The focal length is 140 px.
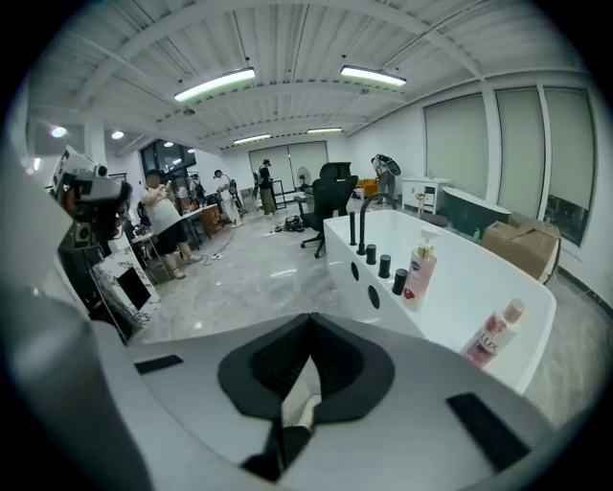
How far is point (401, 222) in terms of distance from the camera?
3.713 ft

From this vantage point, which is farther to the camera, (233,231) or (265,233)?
(233,231)

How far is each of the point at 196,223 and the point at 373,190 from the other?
5298 mm

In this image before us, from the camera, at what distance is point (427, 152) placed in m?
2.387

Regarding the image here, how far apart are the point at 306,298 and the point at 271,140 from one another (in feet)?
18.694

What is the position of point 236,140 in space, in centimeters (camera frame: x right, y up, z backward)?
(-226.3, 327.9, -361.6)

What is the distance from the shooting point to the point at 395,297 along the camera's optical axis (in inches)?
16.74

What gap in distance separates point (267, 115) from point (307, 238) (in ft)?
11.655

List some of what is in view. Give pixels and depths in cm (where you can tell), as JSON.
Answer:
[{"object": "pink bottle", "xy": [492, 334]}, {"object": "white pump bottle", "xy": [416, 271], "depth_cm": 31.2}]

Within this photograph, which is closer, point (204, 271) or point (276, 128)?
point (204, 271)

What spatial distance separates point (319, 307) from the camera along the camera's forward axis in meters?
1.132

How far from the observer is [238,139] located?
363.0 centimetres

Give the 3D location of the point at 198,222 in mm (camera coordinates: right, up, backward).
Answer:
(-2796, 616, -3123)

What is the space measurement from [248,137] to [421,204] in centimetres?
487.3

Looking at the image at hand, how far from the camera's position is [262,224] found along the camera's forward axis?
3448mm

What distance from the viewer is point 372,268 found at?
580 millimetres

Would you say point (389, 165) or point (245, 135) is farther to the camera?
point (245, 135)

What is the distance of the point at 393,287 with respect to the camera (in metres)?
0.443
